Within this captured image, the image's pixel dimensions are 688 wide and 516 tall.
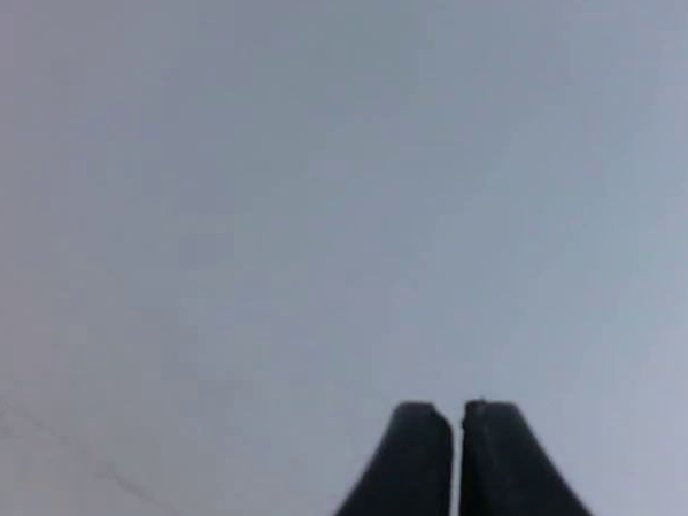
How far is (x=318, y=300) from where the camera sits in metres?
0.725

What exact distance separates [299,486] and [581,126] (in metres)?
0.341

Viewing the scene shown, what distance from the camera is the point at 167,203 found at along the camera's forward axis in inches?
27.07

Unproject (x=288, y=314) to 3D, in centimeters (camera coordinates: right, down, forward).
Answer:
(-3.8, 3.9, 72.8)

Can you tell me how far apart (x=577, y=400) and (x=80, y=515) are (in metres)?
0.374

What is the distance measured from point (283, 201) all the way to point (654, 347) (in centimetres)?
29.5

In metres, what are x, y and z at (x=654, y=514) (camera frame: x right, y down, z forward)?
(0.247, 0.205, 0.818)

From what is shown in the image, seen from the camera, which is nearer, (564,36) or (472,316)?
(564,36)

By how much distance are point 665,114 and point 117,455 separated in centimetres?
45.3

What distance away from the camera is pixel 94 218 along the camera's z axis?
27.14 inches

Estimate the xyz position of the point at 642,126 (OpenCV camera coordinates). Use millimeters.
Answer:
(199, -87, 676)

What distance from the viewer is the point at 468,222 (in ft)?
2.308

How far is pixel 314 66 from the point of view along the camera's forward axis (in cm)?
64.8

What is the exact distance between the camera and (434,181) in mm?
688

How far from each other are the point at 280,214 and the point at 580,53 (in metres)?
0.223

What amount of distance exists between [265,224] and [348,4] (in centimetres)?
15.9

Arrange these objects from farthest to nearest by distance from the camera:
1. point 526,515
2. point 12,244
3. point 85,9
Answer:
1. point 12,244
2. point 85,9
3. point 526,515

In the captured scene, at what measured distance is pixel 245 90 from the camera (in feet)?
2.146

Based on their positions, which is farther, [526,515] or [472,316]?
[472,316]

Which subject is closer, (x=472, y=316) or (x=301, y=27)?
(x=301, y=27)

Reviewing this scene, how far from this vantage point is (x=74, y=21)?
0.630 meters

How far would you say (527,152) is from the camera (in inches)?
26.82

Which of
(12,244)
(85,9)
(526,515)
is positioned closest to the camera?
(526,515)
